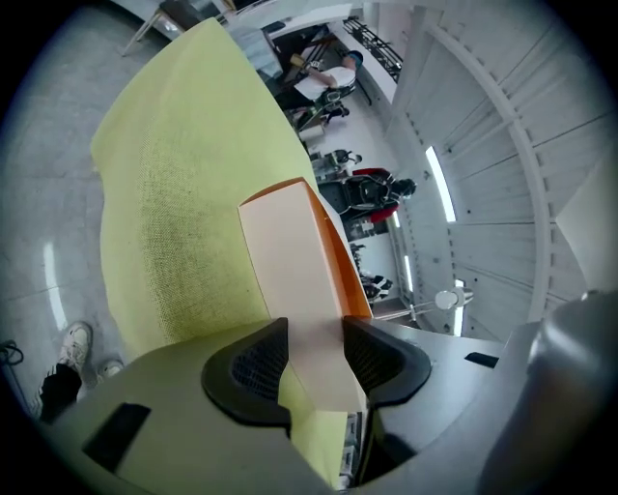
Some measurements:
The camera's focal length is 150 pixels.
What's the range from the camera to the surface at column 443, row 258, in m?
2.544
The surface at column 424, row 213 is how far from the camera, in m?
2.981
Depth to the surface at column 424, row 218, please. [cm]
305.5
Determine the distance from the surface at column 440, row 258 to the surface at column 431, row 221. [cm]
86.3
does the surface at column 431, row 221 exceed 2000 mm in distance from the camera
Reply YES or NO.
YES
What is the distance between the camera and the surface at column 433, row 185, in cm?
231.7
